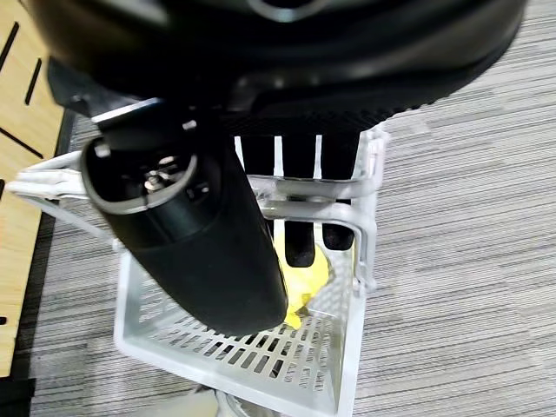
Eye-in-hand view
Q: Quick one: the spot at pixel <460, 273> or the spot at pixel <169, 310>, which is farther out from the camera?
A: spot at pixel <460, 273>
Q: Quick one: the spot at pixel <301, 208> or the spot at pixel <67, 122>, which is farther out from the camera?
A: spot at pixel <67, 122>
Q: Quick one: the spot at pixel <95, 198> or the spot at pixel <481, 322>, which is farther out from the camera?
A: spot at pixel <481, 322>
